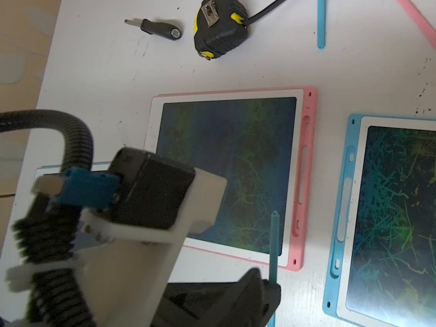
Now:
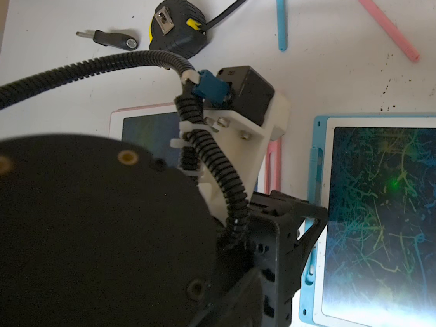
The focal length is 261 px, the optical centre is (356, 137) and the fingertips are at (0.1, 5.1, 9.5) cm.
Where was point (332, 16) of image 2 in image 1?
[372, 18]
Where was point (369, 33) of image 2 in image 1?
[408, 36]
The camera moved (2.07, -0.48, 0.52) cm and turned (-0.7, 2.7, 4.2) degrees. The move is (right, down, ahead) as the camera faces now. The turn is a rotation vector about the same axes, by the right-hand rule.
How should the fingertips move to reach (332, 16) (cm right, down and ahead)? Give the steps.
Match in image 1: (372, 18)
Lens distortion: small
With the camera's turn undone = (372, 18) rotated by (0.7, -2.7, -4.2) degrees = (351, 14)
Disparity in x = 351 - 332 = 19 px
Pixels from centre = 351 - 356 = -5 px
Depth = (focal length × move right - pixels from centre × move ahead) / disparity = (261 × 2.07 - (-5) × 0.52) / 19 = (540.27 - (-2.6)) / 19 = 542.87 / 19 = 28.6 cm
Right of the camera ≈ -2.6 cm
Down from the camera ≈ -12.3 cm
From the fingertips = (right, down, depth) - fingertips = (-2.6, -12.3, 28.6) - (0.1, 5.1, 9.5) = (-2.7, -17.4, 19.1) cm
Would closing now pinch that exact spot? no
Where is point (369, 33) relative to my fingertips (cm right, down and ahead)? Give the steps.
Match in image 1: (408, 36)
Lens distortion: small
With the camera's turn undone = (408, 36) rotated by (0.7, -2.7, -4.2) degrees = (388, 30)
Disparity in x = 388 - 369 = 19 px
Pixels from centre = 388 - 356 = 32 px
Depth = (focal length × move right - pixels from centre × move ahead) / disparity = (261 × 2.07 - 32 × 0.52) / 19 = (540.27 - 16.64) / 19 = 523.63 / 19 = 27.6 cm
Right of the camera ≈ 1.3 cm
Down from the camera ≈ -10.2 cm
From the fingertips = (right, down, depth) - fingertips = (1.3, -10.2, 27.6) - (0.1, 5.1, 9.5) = (1.2, -15.3, 18.1) cm
Would closing now pinch that exact spot? no
